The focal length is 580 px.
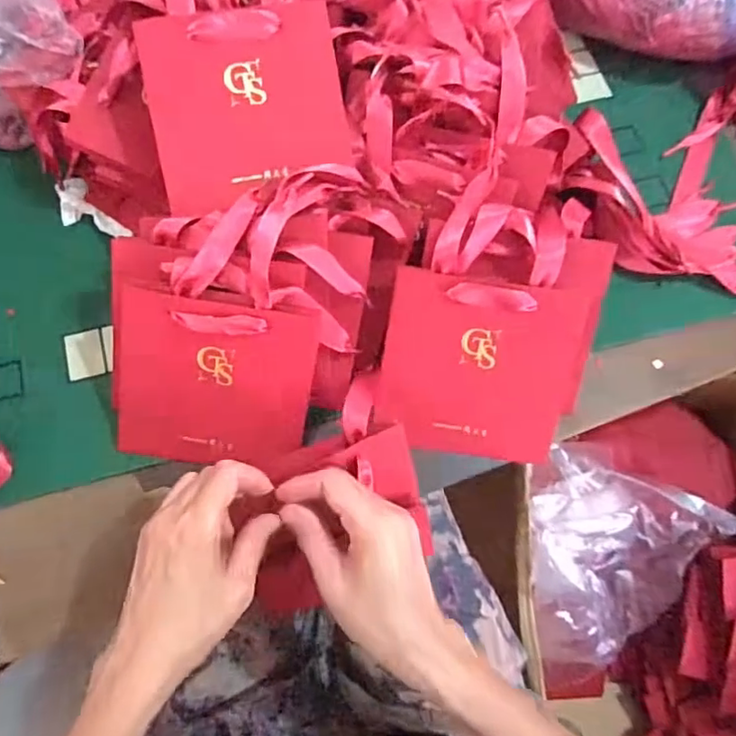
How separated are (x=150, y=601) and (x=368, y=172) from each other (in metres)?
0.327

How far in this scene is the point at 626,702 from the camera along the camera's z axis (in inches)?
34.50

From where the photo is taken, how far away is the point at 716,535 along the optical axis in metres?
0.835

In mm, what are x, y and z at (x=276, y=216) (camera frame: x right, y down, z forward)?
(-67, -107, 390)

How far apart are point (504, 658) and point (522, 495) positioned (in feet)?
0.853

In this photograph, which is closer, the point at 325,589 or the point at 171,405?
the point at 325,589

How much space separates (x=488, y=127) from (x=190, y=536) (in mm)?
353

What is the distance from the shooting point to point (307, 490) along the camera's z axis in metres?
0.379

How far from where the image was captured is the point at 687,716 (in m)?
0.854

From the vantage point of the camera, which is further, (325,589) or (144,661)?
(325,589)

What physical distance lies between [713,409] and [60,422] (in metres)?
0.833

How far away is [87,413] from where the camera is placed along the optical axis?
20.42 inches

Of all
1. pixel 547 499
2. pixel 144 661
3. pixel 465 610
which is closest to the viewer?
pixel 144 661

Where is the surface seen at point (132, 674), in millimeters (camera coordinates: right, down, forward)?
(-129, 163, 310)

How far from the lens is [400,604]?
1.160ft

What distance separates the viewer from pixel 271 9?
0.397 m

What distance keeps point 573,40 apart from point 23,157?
1.807 ft

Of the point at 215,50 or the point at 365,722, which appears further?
the point at 365,722

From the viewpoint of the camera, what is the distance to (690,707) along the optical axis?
2.802 ft

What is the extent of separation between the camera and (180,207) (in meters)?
0.396

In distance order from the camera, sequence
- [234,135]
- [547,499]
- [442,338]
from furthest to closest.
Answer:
1. [547,499]
2. [442,338]
3. [234,135]

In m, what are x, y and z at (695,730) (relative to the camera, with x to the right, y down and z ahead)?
(0.416, 0.467, 0.848)

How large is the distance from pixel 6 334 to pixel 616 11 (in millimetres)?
617
